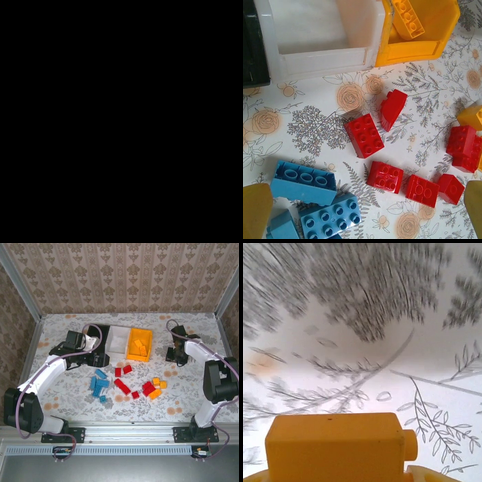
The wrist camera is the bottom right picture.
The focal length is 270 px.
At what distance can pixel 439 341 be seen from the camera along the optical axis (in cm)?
13.2

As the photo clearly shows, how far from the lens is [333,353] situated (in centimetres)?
13.2

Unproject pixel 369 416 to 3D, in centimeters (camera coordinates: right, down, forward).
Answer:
(0.2, 1.8, 8.9)

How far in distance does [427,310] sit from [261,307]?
78 mm

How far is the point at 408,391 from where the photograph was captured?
0.14 m

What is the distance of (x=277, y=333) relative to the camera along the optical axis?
13.0 cm

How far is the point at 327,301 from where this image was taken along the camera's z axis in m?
0.13

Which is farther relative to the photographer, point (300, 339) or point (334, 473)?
point (300, 339)

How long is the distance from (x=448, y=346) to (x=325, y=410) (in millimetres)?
68

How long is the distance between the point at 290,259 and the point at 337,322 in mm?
36

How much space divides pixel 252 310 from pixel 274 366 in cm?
2.9

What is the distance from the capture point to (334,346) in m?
0.13

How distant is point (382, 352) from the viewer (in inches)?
5.21

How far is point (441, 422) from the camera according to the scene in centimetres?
13.8

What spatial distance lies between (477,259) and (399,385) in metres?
0.07

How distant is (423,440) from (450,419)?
0.056 ft

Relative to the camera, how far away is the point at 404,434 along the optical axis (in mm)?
78

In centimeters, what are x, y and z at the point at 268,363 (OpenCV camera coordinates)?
(-4.7, 0.1, 13.3)

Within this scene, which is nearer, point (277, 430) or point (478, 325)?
point (277, 430)

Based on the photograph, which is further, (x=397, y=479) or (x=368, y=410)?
(x=368, y=410)

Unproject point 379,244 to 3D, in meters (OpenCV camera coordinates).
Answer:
(0.007, -0.052, 0.124)
